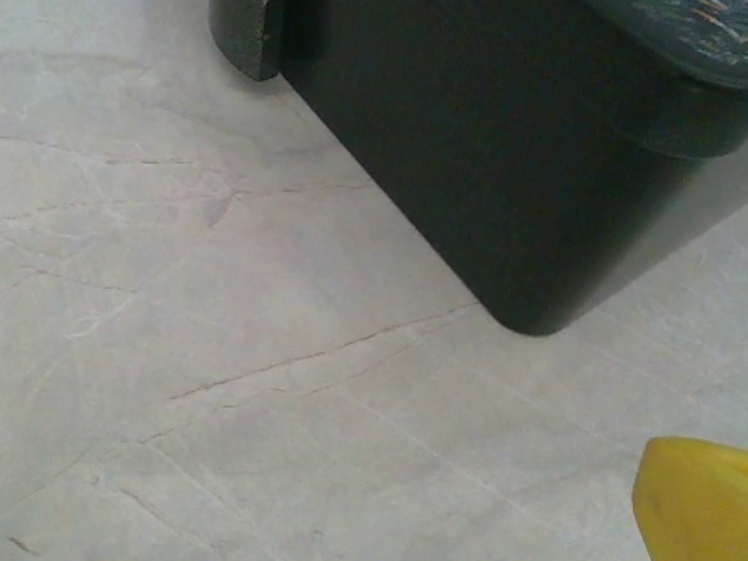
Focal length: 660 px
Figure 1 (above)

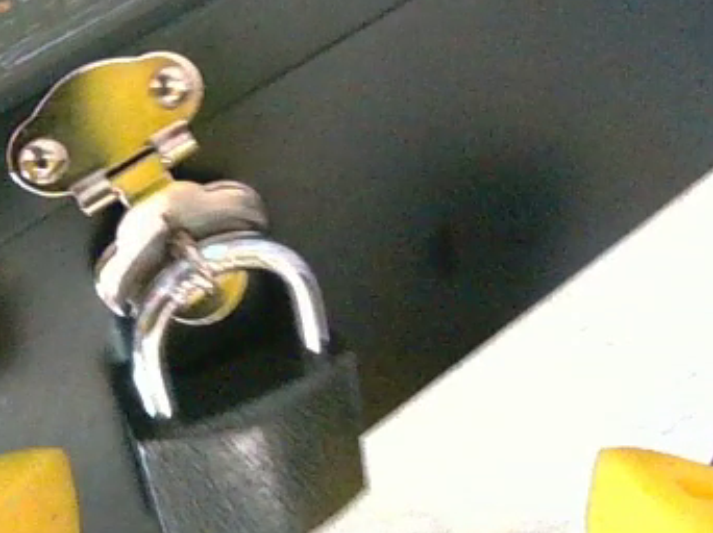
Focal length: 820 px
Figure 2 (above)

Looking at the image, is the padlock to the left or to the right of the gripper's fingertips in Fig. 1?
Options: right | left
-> left
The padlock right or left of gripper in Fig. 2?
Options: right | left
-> left
